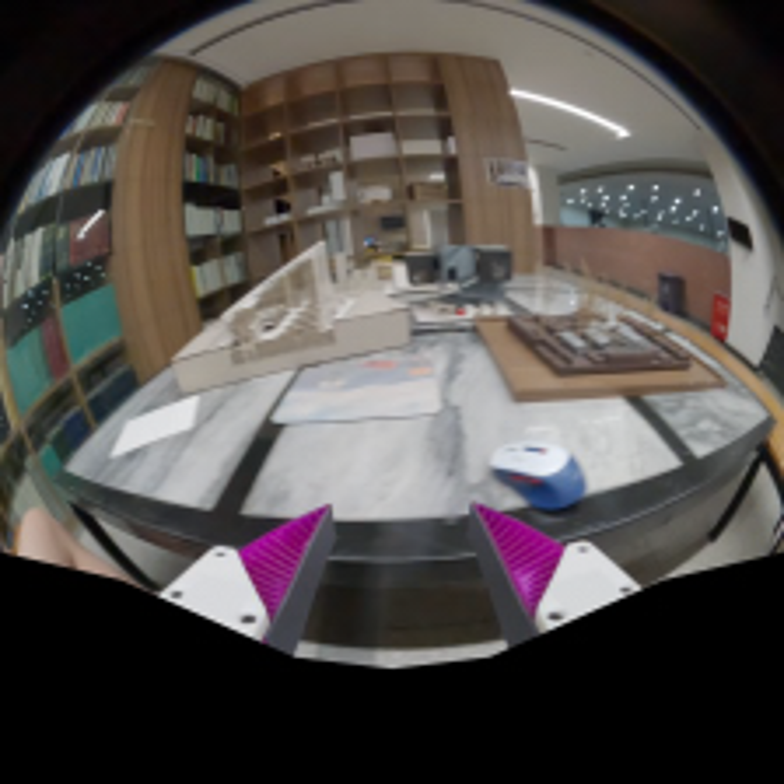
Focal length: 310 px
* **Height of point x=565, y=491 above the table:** 2 centimetres
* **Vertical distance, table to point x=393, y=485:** 0 centimetres
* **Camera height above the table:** 23 centimetres
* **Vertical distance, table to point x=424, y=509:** 0 centimetres
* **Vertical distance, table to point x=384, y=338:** 3 centimetres
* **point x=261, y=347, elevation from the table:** 6 centimetres
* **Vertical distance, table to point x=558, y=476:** 3 centimetres
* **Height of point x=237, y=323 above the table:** 12 centimetres
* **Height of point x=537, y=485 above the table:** 2 centimetres
